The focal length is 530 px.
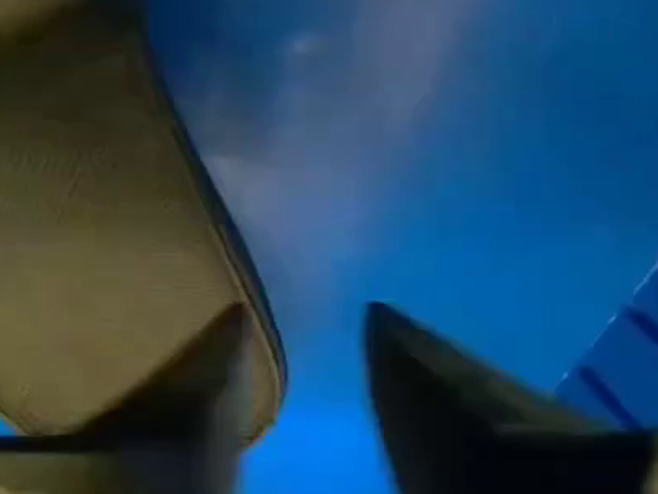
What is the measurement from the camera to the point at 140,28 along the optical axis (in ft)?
0.389

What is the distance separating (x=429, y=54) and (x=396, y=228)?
0.053 meters

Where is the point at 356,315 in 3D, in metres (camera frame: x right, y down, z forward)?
(0.009, 0.024, 0.187)

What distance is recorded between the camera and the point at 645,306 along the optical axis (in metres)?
0.211

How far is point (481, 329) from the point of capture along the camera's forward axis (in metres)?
0.205

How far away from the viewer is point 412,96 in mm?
147

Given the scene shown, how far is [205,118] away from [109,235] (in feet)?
0.141

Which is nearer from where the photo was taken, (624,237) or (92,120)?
(92,120)

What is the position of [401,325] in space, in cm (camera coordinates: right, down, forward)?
(1.2, 1.4, 9.6)

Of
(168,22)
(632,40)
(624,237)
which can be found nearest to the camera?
(168,22)

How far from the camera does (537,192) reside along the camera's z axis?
173mm

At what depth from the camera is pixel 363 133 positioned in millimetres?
149

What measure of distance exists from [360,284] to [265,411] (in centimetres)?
6.4

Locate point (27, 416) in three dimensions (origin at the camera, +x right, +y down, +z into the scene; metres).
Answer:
(-0.102, 0.058, 0.171)

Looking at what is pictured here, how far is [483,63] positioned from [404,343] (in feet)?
0.298

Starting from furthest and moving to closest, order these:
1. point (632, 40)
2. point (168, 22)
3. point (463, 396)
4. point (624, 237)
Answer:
point (624, 237)
point (632, 40)
point (168, 22)
point (463, 396)

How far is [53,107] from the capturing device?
121 mm

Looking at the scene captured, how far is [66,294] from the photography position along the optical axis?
150 millimetres

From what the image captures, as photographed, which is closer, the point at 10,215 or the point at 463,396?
the point at 463,396

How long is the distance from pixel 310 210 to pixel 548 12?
80 millimetres

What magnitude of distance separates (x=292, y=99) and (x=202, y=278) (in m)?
0.060

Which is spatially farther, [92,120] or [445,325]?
[445,325]

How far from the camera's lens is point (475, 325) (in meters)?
0.203
